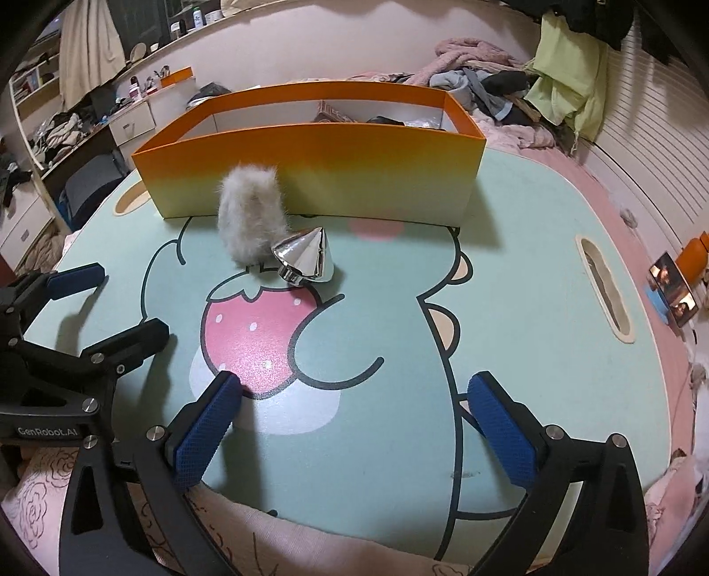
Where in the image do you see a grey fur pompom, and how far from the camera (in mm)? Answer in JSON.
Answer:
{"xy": [250, 217], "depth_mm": 129}

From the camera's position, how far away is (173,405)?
108mm

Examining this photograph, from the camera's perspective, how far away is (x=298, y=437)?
101 mm

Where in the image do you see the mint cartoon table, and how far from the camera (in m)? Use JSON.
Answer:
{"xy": [509, 266], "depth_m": 0.148}

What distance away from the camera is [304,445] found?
9.9 centimetres

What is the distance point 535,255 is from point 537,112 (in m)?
0.898

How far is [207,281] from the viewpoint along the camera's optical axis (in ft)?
0.482

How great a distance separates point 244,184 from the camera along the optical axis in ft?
0.419

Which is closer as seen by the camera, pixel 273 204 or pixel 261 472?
pixel 261 472

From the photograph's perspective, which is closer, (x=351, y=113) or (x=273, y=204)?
(x=273, y=204)

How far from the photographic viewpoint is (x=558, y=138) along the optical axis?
0.633m

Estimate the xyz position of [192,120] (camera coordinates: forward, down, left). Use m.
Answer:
(0.181, -0.167, 0.147)

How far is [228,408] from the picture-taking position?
9.7 centimetres

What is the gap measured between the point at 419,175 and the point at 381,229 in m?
0.042

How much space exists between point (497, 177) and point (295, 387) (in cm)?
24.1

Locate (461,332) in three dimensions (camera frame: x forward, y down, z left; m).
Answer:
(0.125, 0.015, -0.054)

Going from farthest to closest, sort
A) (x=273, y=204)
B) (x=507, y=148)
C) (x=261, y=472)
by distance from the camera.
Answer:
1. (x=507, y=148)
2. (x=273, y=204)
3. (x=261, y=472)

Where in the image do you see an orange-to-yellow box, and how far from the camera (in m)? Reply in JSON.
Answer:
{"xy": [310, 168], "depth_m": 0.138}

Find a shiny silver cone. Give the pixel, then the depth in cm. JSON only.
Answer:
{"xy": [306, 259], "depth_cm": 12.9}

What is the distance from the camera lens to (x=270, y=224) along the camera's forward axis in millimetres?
134

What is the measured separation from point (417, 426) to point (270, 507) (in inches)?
2.78
